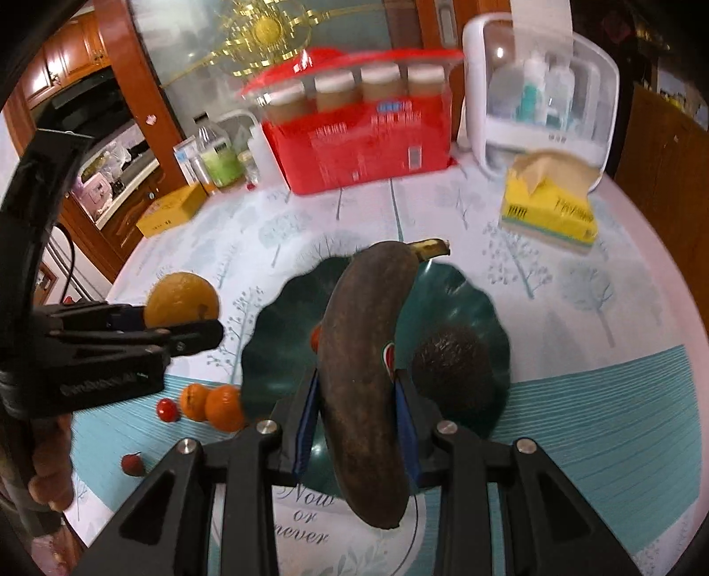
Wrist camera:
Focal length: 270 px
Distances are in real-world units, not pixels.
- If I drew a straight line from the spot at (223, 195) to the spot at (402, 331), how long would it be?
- It's about 52.4 cm.
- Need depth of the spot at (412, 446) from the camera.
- I'd say 7.3 cm.
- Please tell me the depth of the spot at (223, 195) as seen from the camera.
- Close to 53.1 cm.
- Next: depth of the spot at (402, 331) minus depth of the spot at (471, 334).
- About 6.4 cm further away.
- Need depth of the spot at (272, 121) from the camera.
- It's roughly 30.7 cm from the lens.
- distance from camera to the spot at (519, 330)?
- I'd estimate 23.3 cm.
